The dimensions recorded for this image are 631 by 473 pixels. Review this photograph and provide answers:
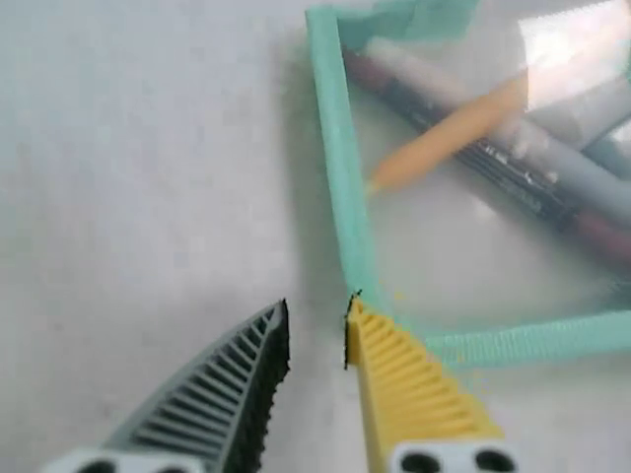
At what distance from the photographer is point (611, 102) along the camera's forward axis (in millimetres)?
172

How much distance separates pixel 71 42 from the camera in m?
0.18

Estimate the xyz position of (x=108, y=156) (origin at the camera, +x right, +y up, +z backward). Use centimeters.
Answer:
(-7.9, 3.1, -17.0)

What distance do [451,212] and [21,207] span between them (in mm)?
159

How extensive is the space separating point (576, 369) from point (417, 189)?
8.1cm

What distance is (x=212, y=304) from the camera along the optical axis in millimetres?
155

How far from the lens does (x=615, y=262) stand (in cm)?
15.8

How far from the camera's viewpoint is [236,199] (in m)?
0.17

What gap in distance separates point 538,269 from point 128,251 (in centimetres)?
14.7

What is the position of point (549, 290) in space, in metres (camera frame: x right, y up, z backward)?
(0.082, -0.019, -0.158)

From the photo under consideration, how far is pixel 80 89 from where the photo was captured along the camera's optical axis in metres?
0.18

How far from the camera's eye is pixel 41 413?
14.7 cm

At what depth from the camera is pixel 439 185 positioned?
16.8 cm

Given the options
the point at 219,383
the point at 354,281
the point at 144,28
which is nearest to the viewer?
the point at 219,383

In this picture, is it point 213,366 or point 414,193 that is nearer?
point 213,366

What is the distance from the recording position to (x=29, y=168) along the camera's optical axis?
0.555 ft

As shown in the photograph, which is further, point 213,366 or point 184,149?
point 184,149

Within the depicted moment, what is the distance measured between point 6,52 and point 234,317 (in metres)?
0.15

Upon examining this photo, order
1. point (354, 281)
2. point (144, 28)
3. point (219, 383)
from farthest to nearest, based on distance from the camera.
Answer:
point (144, 28) → point (354, 281) → point (219, 383)

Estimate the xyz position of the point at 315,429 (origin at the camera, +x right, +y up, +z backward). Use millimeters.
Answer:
(0, -62, -144)

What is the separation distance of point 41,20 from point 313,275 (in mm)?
158

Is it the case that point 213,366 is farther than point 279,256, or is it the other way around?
point 279,256

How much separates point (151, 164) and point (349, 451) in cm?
12.3
